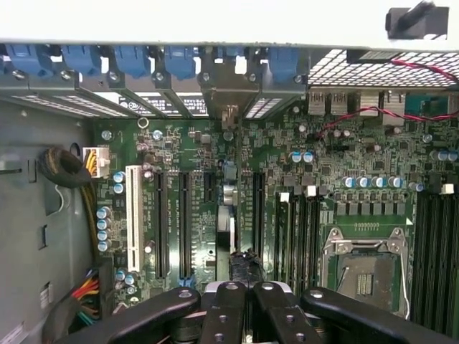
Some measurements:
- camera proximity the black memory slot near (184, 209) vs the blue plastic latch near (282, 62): blue plastic latch
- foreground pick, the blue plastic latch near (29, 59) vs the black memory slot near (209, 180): blue plastic latch
